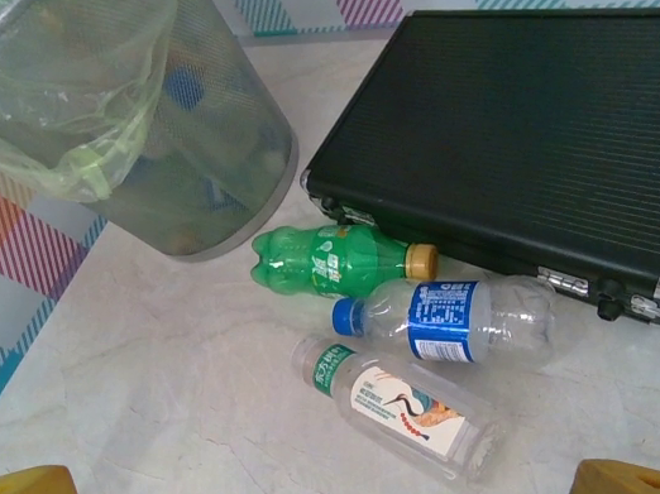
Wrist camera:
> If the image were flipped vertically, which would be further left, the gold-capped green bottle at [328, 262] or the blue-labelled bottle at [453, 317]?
the gold-capped green bottle
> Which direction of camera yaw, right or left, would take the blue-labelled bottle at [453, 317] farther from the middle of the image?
left
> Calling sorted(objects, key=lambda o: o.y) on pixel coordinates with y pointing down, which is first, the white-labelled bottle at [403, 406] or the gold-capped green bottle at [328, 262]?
the gold-capped green bottle
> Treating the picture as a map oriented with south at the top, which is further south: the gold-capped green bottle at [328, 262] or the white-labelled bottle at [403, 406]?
the gold-capped green bottle
